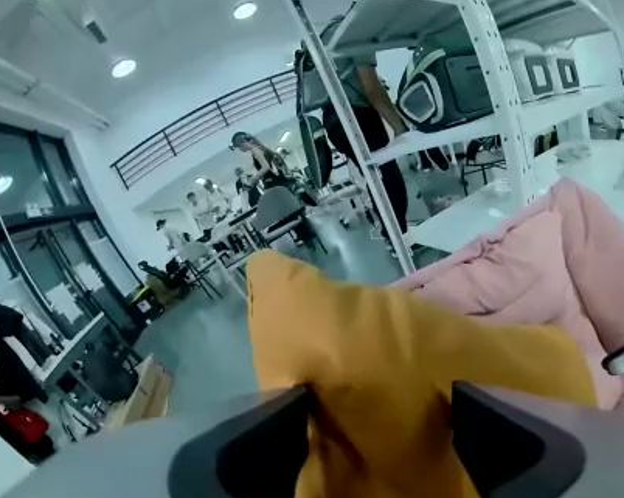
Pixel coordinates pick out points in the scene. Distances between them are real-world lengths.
straight-line distance the spot at pixel (256, 427) to the spot at pixel (308, 109)	1.351 meters
the spot at pixel (308, 109) depth	1.165 meters
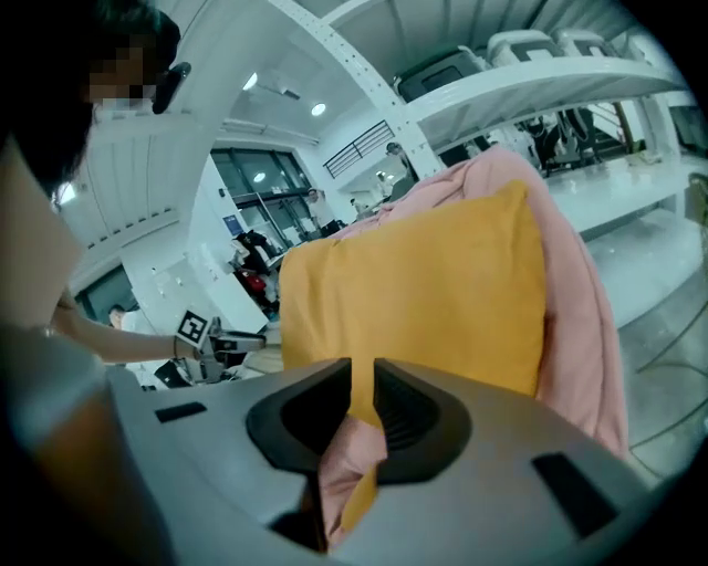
straight-line distance the spot at pixel (300, 139) to the spot at pixel (399, 368)	6.808 meters
the spot at pixel (300, 139) depth	4.477 meters
